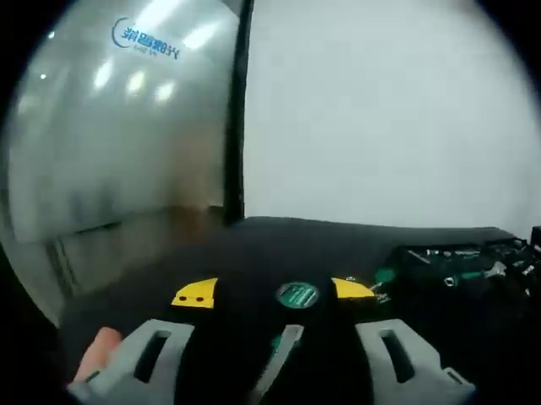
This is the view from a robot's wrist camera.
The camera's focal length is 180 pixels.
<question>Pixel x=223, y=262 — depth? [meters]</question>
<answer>about 0.289m</answer>
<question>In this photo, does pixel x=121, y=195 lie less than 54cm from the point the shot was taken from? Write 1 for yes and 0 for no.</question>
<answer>1</answer>
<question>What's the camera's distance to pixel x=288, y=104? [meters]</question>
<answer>about 0.590m</answer>
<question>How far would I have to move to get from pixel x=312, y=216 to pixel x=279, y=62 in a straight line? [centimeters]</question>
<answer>about 63.0cm</answer>
